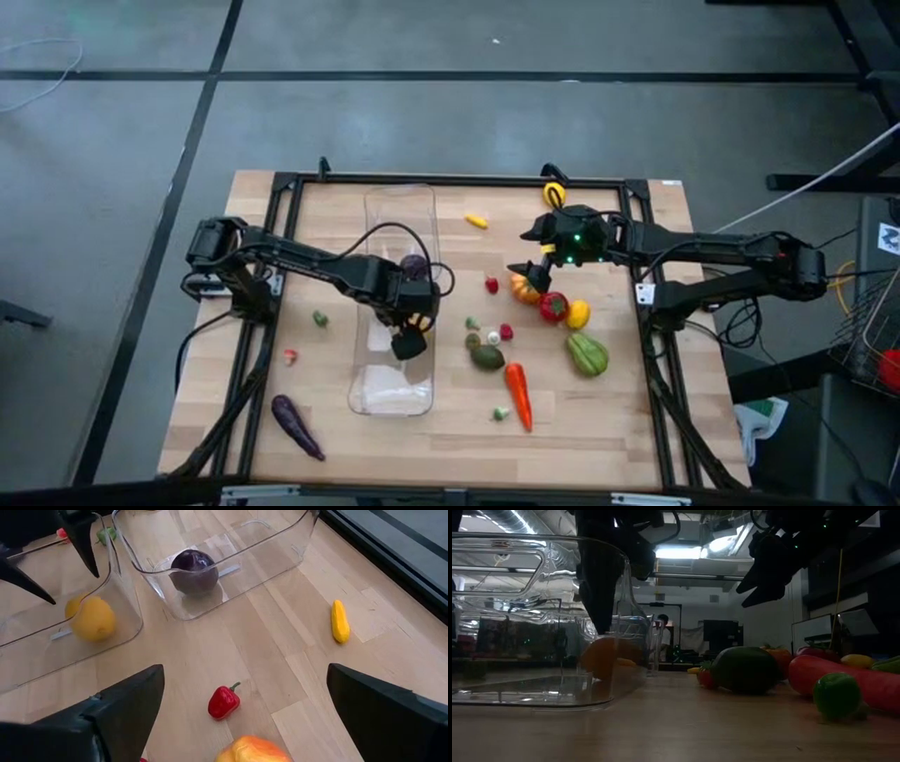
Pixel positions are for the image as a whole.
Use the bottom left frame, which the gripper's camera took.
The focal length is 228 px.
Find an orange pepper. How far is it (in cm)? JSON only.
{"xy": [252, 750], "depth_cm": 18.3}
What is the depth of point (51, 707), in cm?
29.1
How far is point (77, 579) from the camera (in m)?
0.413
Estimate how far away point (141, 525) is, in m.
0.476
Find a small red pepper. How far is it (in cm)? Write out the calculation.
Pixel: (224, 702)
Edge pixels: (216, 689), (235, 709)
Size in the image = √((235 - 216)² + (709 - 689)²) = 28 px
Real size ≈ 2.9 cm
Distance from the camera = focal length · real size / size in the image = 228 · 2.9 / 28 = 23.6 cm
